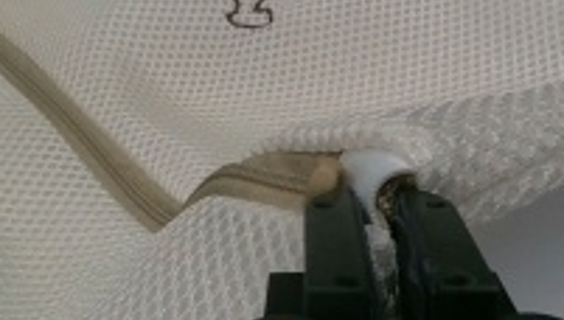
Prompt: Depth reading at the surface at (12, 21) (inches)? Roughly is fine.
Response: 12in

Prompt: nearer the camera? the surface at (486, 298) or the surface at (503, 175)
Response: the surface at (486, 298)

Prompt: Camera-to-surface at (526, 251) range (inches)? Roughly is fine.
Response: 8in

Prompt: 6in: is the surface at (105, 113) farther than that from the camera?
Response: yes

Prompt: Guess how far the surface at (467, 259) is from the lens. Report lengths in inches. Roughly is fine.
Response: 3in

Prompt: how far the surface at (105, 113) from the surface at (526, 251)
Report lengths in inches. Roughly is fine.
Response: 7in

Prompt: I want to know how far the surface at (486, 298) is from the surface at (116, 200). Report lengths in inches. Roughly is fine.
Response: 7in

Prompt: Find the depth of the surface at (116, 200). Report lengths in inches. Roughly is fine.
Response: 9in

